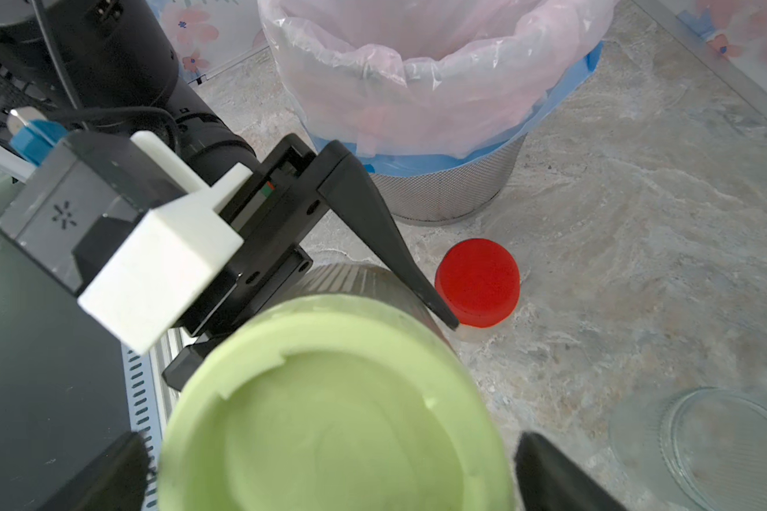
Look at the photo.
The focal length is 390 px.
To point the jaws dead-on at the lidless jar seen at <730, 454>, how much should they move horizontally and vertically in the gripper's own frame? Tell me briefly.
About 26.2 centimetres right and 15.2 centimetres down.
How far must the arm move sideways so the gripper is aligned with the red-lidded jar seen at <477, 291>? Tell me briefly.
11.8 centimetres right, more or less.
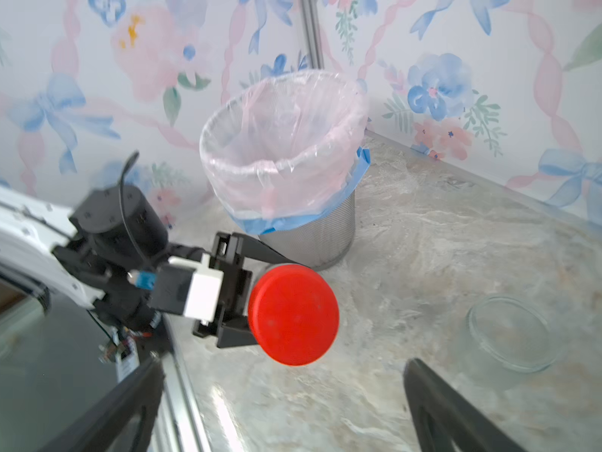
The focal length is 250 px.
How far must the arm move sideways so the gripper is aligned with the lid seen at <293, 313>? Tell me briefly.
0.3 centimetres right, more or less.
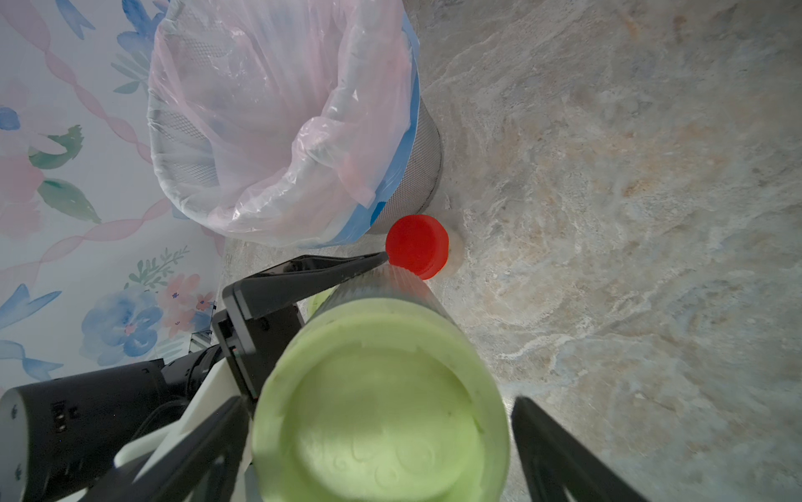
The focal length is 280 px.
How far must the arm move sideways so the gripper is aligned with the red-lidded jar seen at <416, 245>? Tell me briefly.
3.4 centimetres right, more or less.
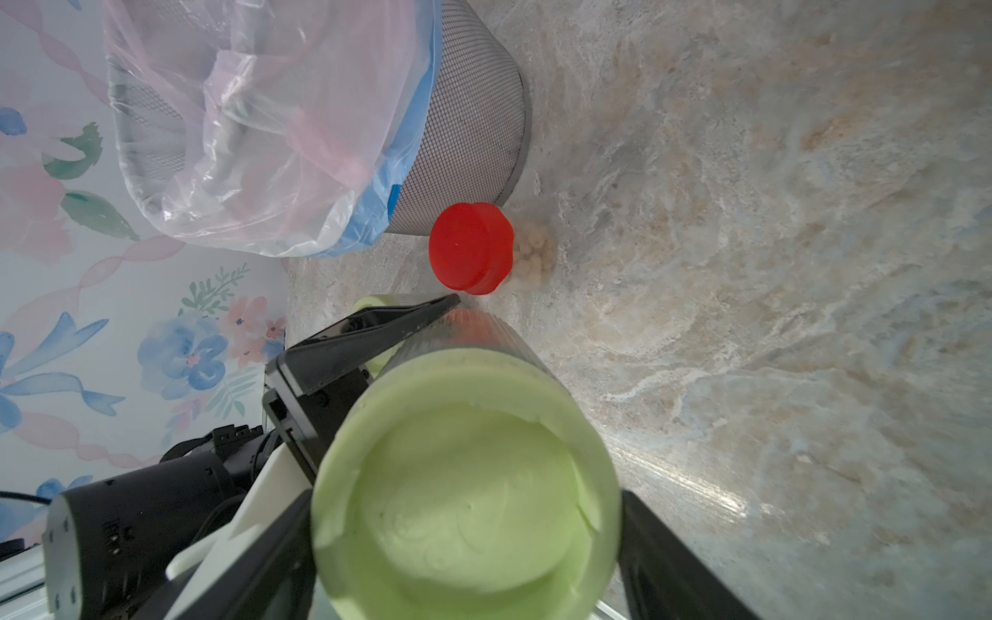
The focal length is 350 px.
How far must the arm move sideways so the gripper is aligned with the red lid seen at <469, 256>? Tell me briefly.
0.6 centimetres left, more or less.
